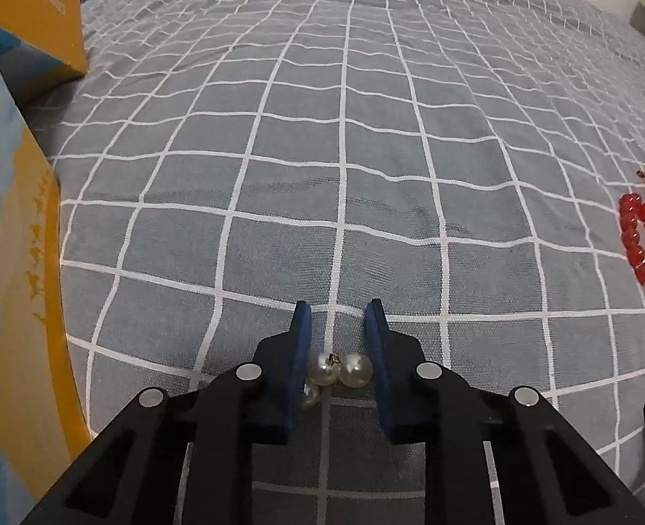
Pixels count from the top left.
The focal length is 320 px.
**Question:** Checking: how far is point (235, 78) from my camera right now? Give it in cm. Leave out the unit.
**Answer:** 19.5

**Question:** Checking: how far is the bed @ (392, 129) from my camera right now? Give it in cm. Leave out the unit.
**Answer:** 17.2

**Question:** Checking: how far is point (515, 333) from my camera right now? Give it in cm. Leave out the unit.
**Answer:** 11.7

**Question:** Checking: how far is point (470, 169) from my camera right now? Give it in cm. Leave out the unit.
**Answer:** 15.8

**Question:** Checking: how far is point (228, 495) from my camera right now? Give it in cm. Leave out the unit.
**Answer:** 4.4

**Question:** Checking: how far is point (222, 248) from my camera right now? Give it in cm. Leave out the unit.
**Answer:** 13.0

